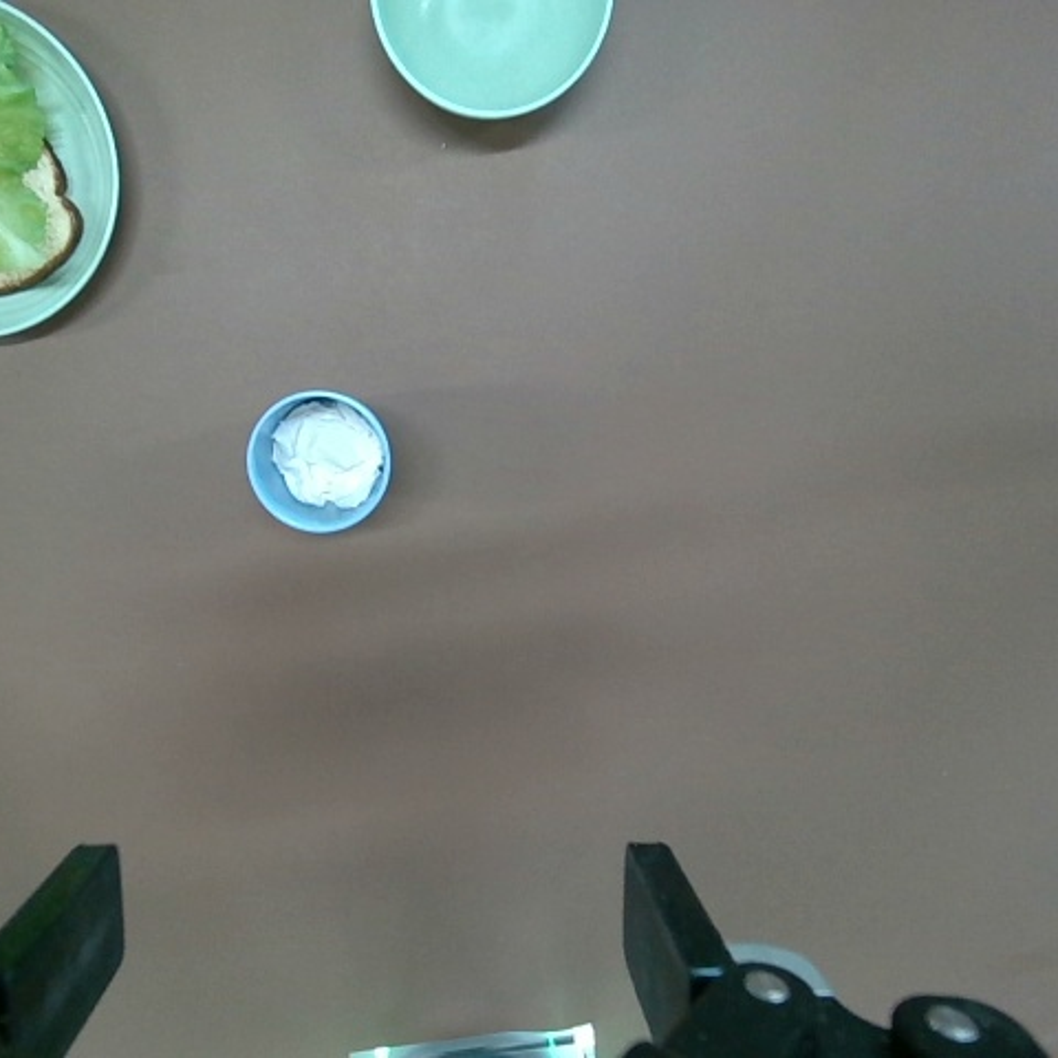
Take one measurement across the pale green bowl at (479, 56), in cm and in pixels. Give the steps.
Physical size ≈ 11.4 cm
Edges: (391, 59), (591, 59)
Size in pixels = 591 − 391 = 200 px
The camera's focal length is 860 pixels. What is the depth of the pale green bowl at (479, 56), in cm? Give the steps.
Depth = focal length × physical size / size in pixels = 860 × 11.4 / 200 = 49.0 cm
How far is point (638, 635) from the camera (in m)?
0.604
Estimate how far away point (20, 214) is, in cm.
50.7
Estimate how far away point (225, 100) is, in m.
0.527
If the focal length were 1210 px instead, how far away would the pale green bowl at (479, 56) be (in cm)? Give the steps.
Depth = focal length × physical size / size in pixels = 1210 × 11.4 / 200 = 69.0 cm
